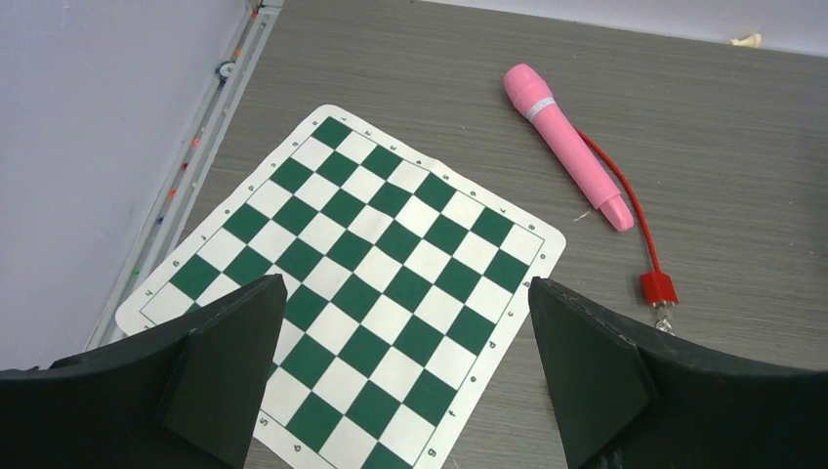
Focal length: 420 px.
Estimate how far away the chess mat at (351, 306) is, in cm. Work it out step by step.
True size ≈ 33.5 cm
Edge pixels: (203, 221), (486, 383)
Size in the image = sqrt((486 - 203)^2 + (383 - 221)^2) = 326 px
Depth = focal length * true size / size in the image = 420 * 33.5 / 326 = 43.2 cm
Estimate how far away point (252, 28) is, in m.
0.62
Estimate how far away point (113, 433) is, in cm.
6.5
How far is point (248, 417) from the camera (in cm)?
11.7
